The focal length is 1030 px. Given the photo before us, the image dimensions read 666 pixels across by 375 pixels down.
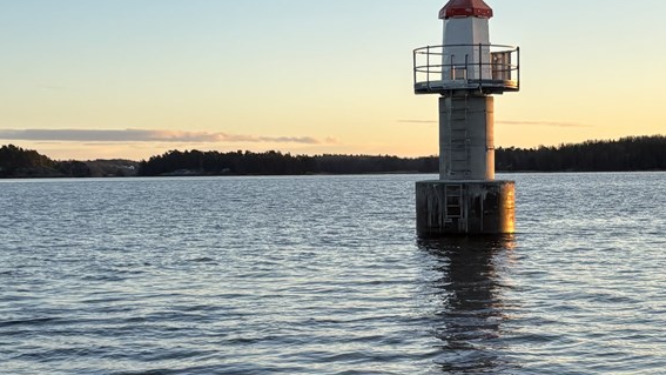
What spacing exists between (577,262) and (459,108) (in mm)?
9336

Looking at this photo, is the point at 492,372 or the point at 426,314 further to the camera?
the point at 426,314

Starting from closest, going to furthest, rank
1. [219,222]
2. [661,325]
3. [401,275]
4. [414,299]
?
[661,325], [414,299], [401,275], [219,222]

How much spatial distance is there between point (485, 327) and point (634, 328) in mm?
2870

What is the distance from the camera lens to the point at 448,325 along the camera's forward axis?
811 inches

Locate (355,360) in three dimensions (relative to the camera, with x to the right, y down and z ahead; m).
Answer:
(0.37, 2.80, 16.84)

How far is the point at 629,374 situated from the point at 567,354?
195 cm

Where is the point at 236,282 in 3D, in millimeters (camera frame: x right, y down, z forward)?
(-2679, 2672, 29468)

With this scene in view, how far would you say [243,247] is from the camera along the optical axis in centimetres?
4336

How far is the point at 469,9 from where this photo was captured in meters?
40.4

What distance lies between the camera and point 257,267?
34.1 metres

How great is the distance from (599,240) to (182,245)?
18.0 meters

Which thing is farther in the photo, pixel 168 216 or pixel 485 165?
pixel 168 216

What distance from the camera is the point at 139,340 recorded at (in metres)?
19.5

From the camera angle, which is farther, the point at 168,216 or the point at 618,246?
the point at 168,216

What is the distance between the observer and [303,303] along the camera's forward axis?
24.4 m

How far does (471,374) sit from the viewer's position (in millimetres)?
15363

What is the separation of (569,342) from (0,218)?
66656mm

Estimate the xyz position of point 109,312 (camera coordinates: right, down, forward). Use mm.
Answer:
(-4988, 2795, 23829)

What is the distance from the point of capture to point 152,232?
5627cm

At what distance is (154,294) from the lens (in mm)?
27116

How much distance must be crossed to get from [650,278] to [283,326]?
1211 centimetres

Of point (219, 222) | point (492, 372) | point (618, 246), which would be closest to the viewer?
point (492, 372)
